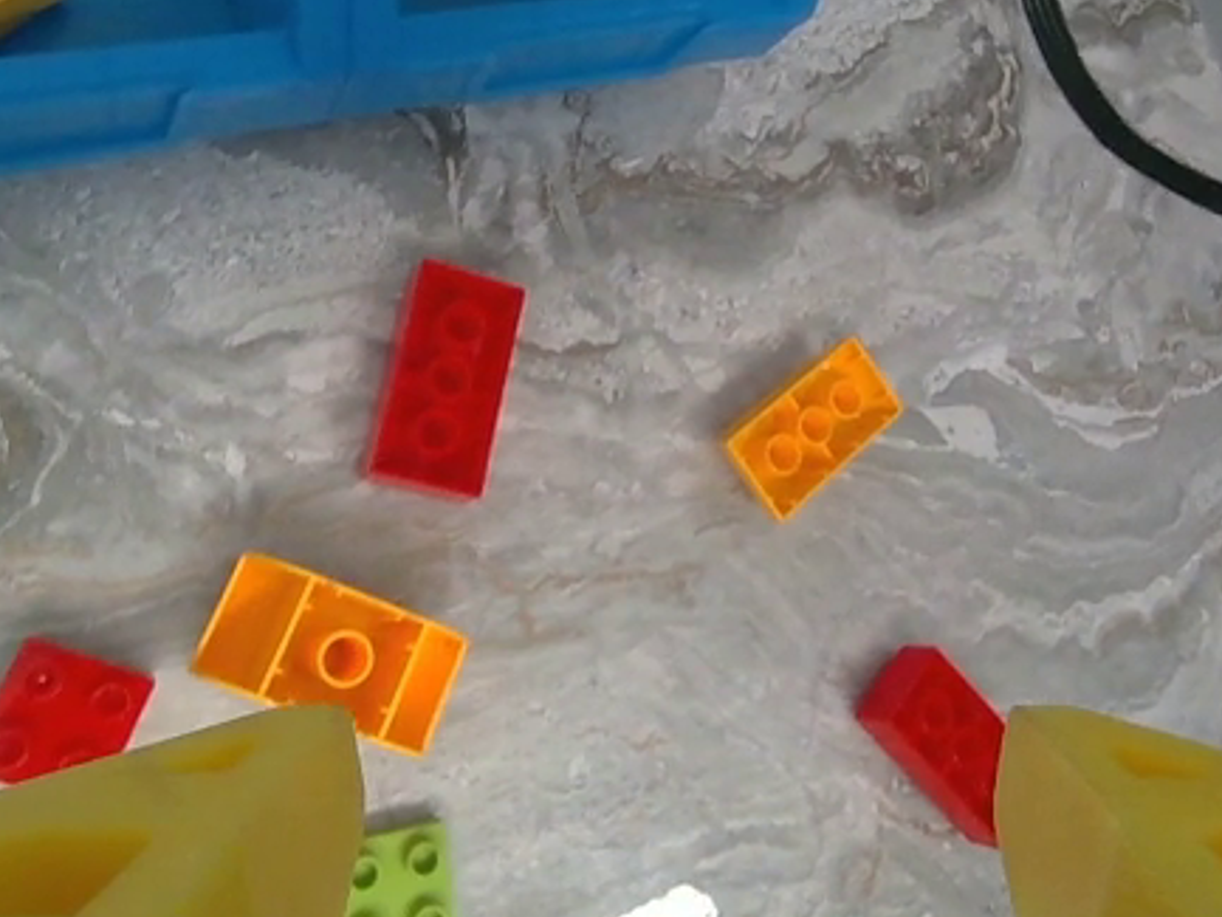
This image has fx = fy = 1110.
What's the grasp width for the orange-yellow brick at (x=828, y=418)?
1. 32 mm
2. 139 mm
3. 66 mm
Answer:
1
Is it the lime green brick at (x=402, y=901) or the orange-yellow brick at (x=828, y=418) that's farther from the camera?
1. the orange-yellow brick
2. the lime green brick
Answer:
1
